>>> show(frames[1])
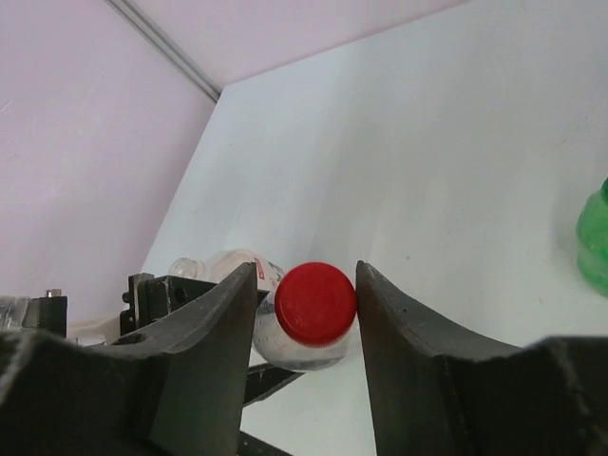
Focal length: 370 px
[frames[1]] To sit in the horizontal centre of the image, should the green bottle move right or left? Left
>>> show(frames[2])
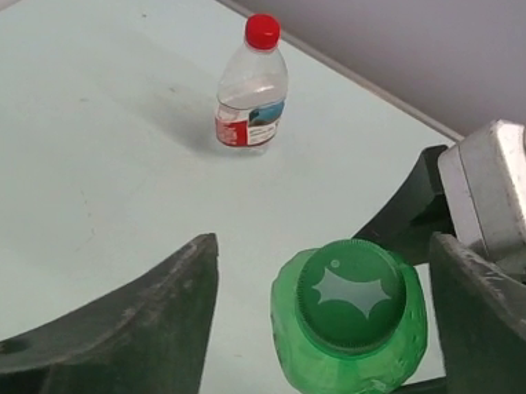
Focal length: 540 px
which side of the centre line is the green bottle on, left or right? Right
